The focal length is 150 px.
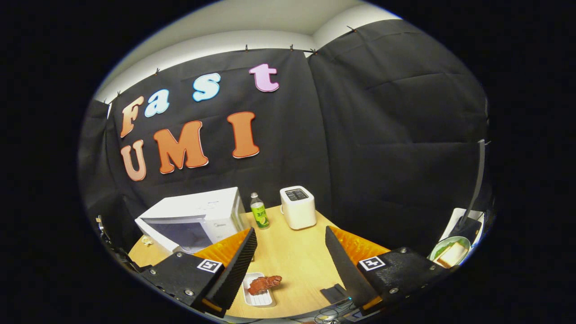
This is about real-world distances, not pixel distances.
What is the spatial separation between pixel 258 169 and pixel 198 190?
1.410ft

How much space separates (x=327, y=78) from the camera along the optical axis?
34.94 inches

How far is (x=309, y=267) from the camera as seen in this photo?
0.35m

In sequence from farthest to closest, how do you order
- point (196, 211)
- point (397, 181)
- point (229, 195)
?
point (397, 181) → point (229, 195) → point (196, 211)

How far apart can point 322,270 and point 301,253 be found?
0.13m

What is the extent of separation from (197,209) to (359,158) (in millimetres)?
897

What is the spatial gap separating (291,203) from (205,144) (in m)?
0.63

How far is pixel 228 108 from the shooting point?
31.23 inches

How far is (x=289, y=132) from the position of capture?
0.95 meters

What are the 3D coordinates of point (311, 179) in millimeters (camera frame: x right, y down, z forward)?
(176, 144, 1038)

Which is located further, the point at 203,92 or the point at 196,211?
the point at 203,92

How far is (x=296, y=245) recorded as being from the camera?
49.9 centimetres

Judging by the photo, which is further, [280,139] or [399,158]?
[280,139]

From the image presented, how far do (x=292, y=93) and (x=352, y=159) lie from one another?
26.48 inches

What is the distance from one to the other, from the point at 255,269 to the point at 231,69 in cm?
125.5

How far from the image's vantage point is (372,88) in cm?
62.1

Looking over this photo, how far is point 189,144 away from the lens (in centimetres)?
72.4

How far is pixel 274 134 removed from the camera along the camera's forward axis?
0.93 m

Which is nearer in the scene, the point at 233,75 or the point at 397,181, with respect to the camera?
the point at 397,181

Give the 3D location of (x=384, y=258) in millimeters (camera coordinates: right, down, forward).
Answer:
(64, 73, 58)

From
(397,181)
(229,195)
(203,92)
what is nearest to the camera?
(229,195)

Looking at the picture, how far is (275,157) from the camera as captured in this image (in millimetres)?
943

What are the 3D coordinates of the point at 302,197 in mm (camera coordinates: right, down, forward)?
(66, 181, 620)
